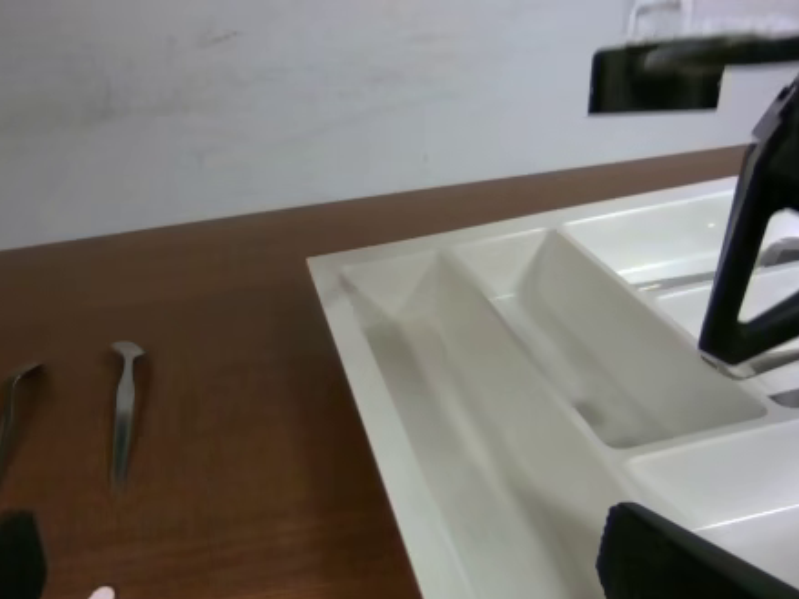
- Distance, please: fingertips to the metal utensil located at <131, 352>.
- The metal utensil located at <131, 352> is 0.359 m away.
